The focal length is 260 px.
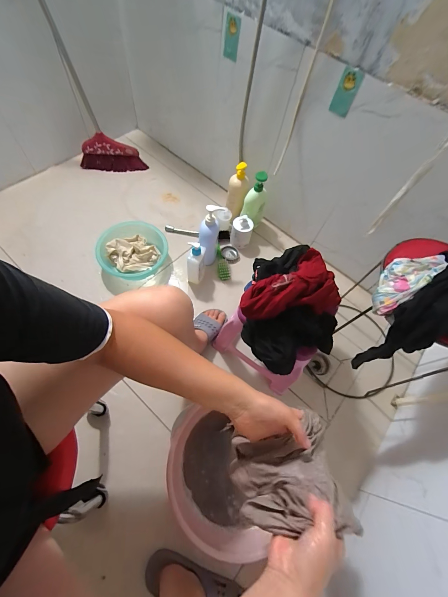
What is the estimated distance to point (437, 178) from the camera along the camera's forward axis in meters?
0.670

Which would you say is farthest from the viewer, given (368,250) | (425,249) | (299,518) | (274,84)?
(368,250)

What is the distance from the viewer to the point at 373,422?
893 millimetres

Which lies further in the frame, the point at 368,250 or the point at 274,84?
the point at 368,250

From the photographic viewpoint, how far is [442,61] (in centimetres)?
57.6

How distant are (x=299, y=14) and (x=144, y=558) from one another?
1.506 metres

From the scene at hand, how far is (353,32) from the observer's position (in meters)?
0.661

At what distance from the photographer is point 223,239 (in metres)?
1.170

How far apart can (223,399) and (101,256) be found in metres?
0.854

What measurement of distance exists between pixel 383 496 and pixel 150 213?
4.360ft

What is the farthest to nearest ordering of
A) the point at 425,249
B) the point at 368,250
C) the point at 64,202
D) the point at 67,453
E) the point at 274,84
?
the point at 64,202
the point at 368,250
the point at 274,84
the point at 425,249
the point at 67,453

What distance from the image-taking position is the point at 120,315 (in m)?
0.374

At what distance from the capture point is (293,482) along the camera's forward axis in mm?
342

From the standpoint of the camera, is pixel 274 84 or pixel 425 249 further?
pixel 274 84

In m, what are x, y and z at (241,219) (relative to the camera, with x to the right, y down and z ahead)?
(0.070, -0.320, 1.054)

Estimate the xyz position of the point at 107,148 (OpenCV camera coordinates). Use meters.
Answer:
(-0.552, -0.712, 1.229)

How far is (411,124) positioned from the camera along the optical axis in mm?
694

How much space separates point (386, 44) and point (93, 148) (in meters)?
1.172

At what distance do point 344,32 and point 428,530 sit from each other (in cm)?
116.3

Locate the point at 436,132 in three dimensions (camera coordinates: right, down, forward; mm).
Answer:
(555, -435, 680)

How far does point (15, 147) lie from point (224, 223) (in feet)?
3.318

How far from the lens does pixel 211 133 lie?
125.5 cm

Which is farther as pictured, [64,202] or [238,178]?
[64,202]
